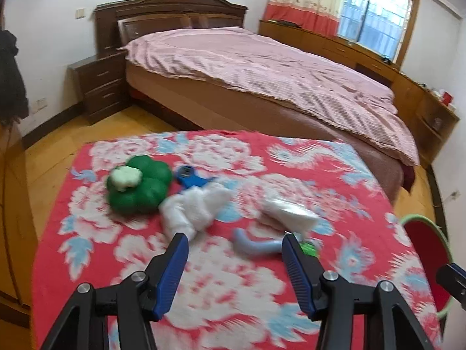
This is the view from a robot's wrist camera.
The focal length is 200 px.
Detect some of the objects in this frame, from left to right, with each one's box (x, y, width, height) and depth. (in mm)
1. brown wooden nightstand: [69, 50, 61, 74], 1081 mm
2. bright green object: [106, 155, 66, 60], 219 mm
3. white plush toy: [159, 181, 74, 60], 195 mm
4. blue plastic toy: [175, 166, 40, 24], 265 mm
5. light blue curved handle: [232, 228, 51, 28], 203 mm
6. bright green object: [300, 242, 18, 16], 196 mm

